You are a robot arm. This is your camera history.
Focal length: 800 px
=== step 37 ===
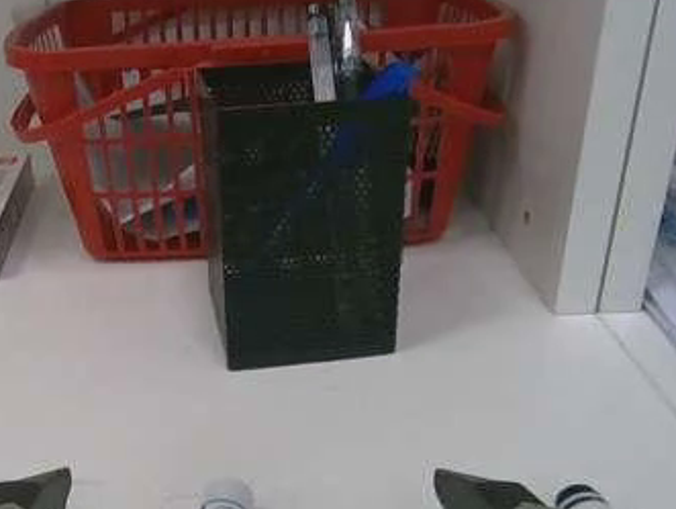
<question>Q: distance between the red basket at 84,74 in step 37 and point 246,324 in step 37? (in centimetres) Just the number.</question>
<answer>14.2</answer>
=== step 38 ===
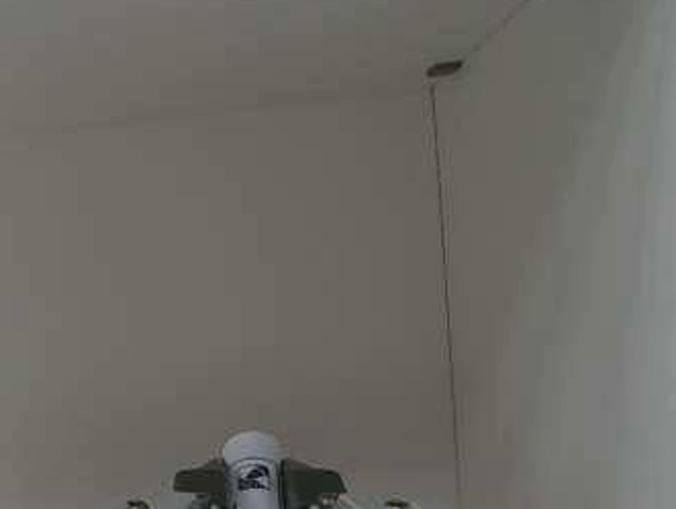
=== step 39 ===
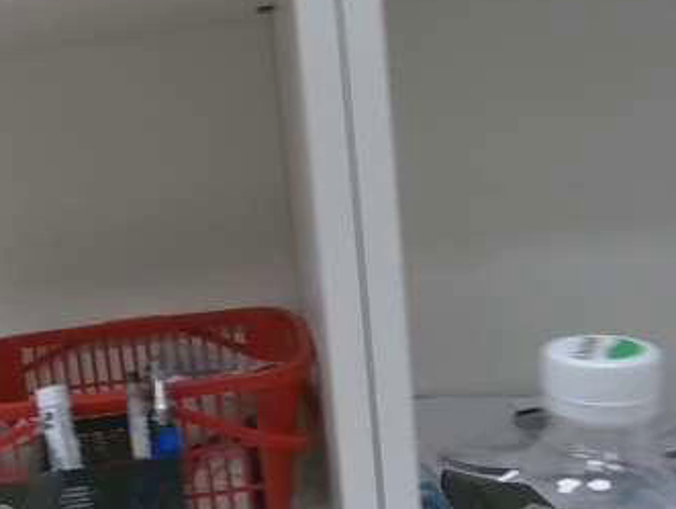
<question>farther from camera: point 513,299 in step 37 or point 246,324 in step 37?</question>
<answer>point 513,299 in step 37</answer>
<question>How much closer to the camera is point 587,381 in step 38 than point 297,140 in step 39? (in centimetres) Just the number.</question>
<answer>23.0</answer>
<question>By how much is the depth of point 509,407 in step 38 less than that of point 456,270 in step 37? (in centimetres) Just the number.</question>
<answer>12.5</answer>
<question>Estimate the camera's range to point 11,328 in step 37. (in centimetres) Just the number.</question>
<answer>35.9</answer>
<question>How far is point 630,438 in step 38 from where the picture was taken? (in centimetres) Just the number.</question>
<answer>19.1</answer>
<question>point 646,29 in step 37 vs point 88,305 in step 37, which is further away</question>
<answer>point 88,305 in step 37</answer>
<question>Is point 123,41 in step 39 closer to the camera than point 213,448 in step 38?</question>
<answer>No</answer>
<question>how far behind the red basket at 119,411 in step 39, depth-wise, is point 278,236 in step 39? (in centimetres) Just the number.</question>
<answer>18.4</answer>
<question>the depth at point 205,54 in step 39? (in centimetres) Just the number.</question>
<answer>58.5</answer>
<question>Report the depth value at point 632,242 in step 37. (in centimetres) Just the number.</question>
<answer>36.5</answer>
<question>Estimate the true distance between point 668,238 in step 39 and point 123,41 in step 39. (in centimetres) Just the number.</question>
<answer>43.7</answer>
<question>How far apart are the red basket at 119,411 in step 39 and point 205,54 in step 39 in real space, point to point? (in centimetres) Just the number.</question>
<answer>28.3</answer>
